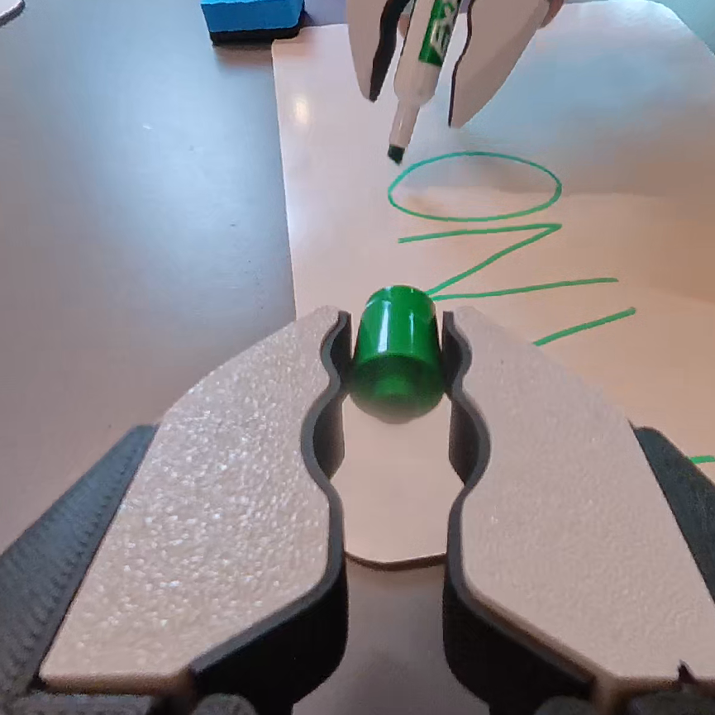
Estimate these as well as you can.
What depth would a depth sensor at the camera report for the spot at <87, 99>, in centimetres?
About 34.7 centimetres
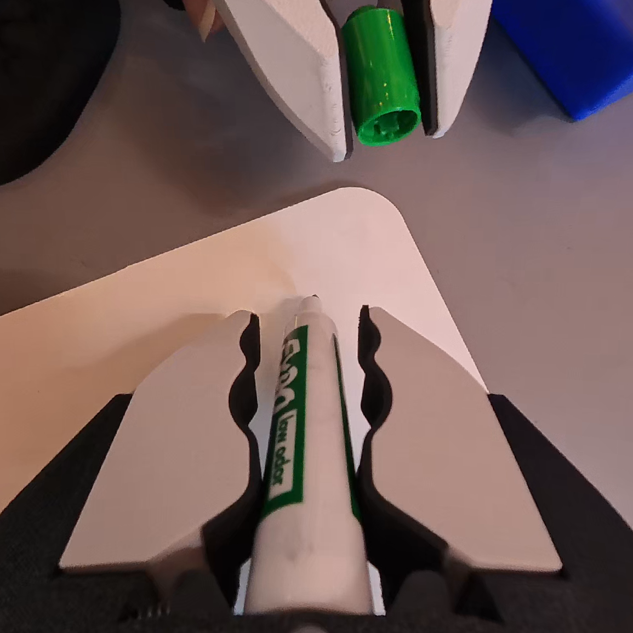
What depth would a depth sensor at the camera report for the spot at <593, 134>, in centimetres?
About 20.2 centimetres
